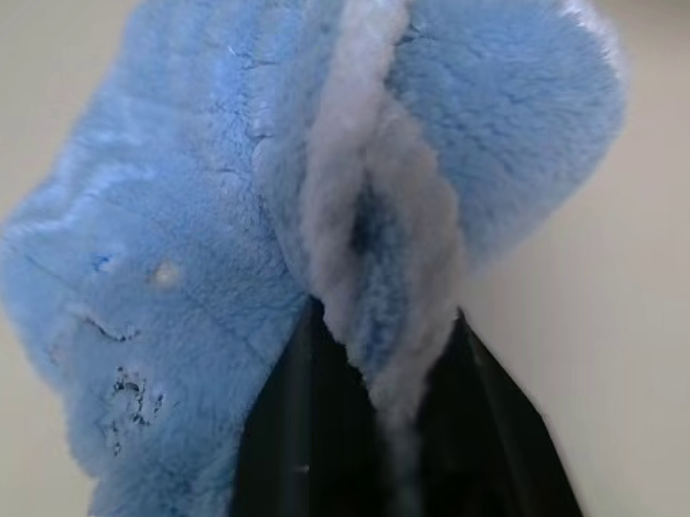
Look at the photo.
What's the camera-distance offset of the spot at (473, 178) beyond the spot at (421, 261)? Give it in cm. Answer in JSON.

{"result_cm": 2.2}

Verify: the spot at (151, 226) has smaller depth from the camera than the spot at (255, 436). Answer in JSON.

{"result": false}

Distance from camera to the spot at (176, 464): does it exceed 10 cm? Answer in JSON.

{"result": false}

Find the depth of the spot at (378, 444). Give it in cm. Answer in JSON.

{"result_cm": 6.5}

